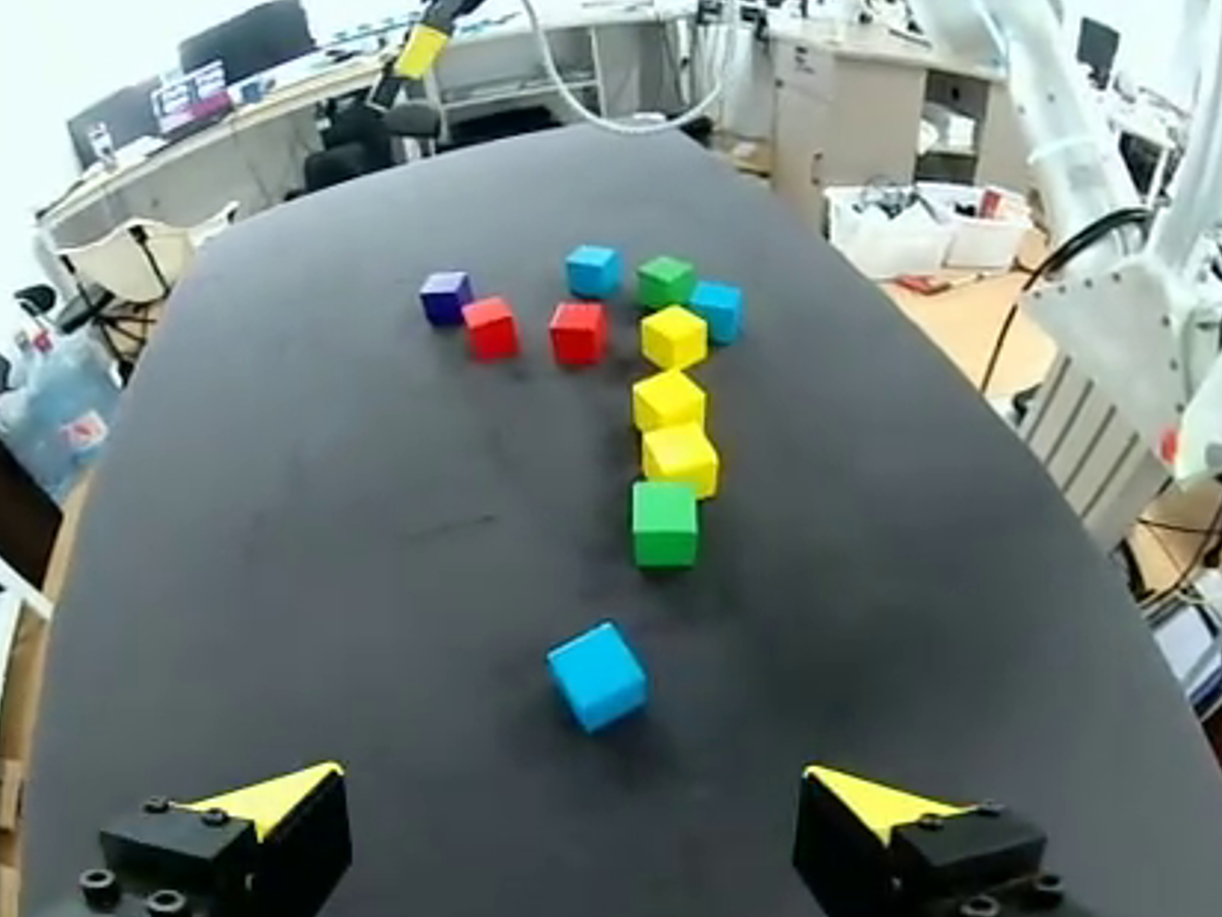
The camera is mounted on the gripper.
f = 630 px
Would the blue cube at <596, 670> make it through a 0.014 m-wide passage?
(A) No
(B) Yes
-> (A)
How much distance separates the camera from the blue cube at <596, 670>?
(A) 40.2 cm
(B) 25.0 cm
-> (B)
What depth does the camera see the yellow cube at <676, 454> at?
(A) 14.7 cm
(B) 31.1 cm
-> (B)
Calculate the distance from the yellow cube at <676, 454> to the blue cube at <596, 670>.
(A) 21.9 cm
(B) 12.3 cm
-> (B)
